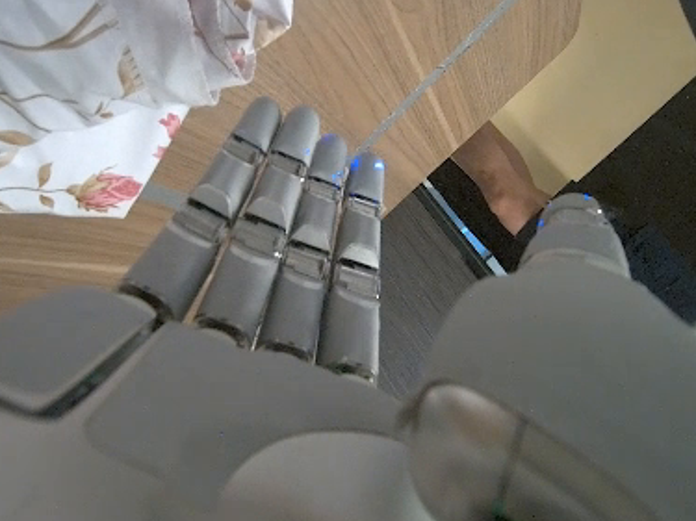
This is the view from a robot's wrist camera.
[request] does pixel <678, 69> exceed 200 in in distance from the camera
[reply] No
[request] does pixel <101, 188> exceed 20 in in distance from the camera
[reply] No
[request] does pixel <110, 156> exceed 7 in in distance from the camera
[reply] Yes
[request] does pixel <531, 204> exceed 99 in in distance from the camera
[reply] No
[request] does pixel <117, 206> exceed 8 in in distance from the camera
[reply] Yes
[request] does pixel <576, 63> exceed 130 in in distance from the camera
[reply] No
